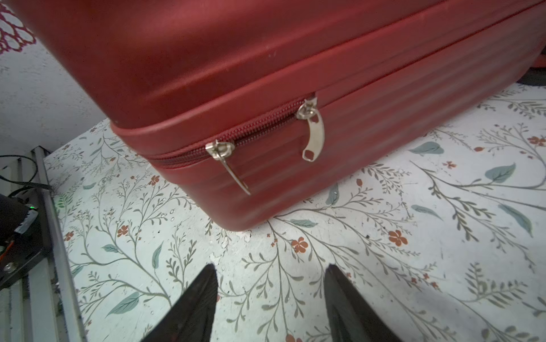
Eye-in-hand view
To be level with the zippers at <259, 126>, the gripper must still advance 4.2 cm.
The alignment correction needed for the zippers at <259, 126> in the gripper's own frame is 0.7 cm to the left and 6.0 cm up.
